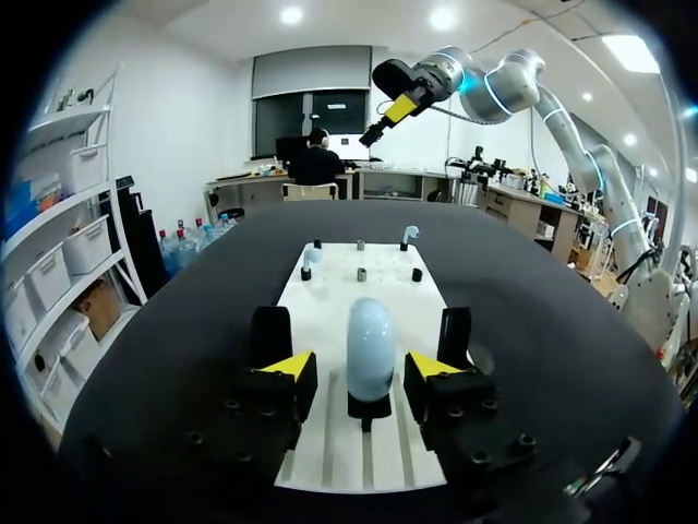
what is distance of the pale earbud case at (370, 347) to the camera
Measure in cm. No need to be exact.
10
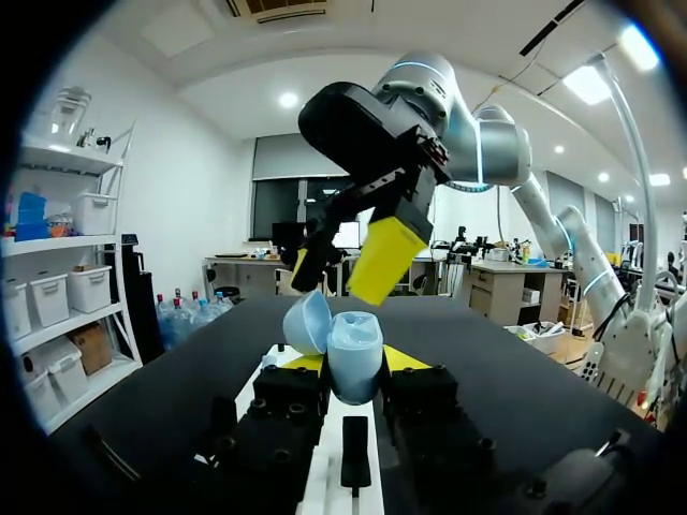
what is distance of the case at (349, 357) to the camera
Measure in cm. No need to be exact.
9
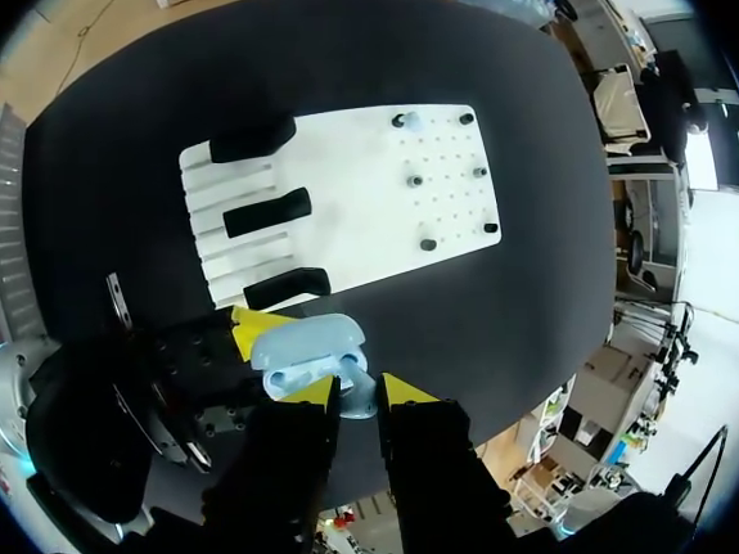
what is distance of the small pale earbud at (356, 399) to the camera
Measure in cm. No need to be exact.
10
